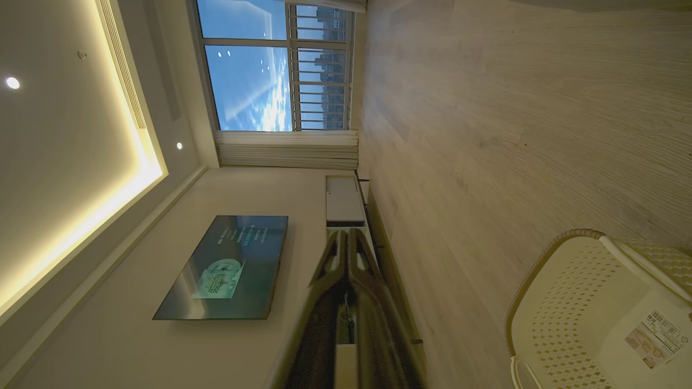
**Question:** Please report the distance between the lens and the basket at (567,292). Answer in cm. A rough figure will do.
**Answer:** Somewhere near 47 centimetres.

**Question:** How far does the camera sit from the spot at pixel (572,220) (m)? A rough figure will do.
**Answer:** The spot at pixel (572,220) sits about 0.55 metres away.

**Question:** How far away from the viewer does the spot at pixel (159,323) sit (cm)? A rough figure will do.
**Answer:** 177 centimetres, roughly.

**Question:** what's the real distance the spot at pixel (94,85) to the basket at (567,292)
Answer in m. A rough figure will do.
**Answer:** Close to 3.98 metres.

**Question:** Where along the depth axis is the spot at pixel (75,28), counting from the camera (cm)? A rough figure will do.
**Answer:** Maybe 246 centimetres.

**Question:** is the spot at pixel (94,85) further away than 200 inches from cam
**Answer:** no

